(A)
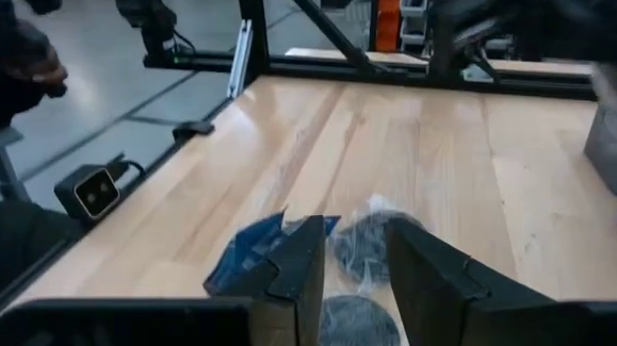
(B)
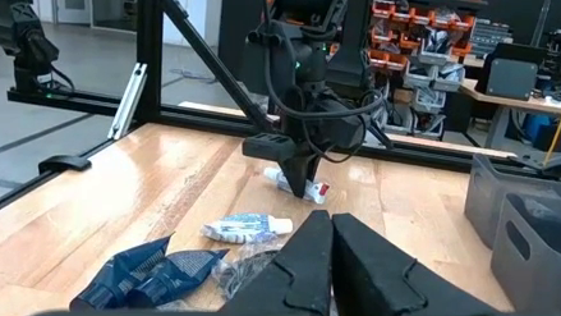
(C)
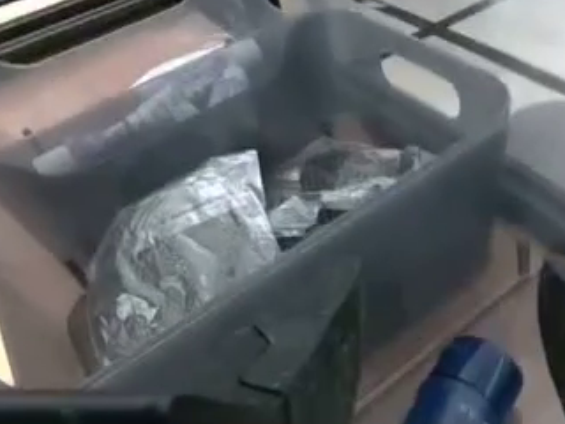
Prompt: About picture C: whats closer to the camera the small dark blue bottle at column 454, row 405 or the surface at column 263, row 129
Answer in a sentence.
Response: Pretty sure it's the small dark blue bottle at column 454, row 405.

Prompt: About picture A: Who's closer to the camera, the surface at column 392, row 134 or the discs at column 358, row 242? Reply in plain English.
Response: The discs at column 358, row 242, by the look of it.

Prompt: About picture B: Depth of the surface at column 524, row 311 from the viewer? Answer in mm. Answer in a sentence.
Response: The surface at column 524, row 311 sits about 363 mm away.

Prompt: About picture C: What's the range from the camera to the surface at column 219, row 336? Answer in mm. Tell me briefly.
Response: Depth: 159 mm.

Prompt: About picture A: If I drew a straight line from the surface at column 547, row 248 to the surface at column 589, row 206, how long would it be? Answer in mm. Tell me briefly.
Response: Around 94 mm, point to point.

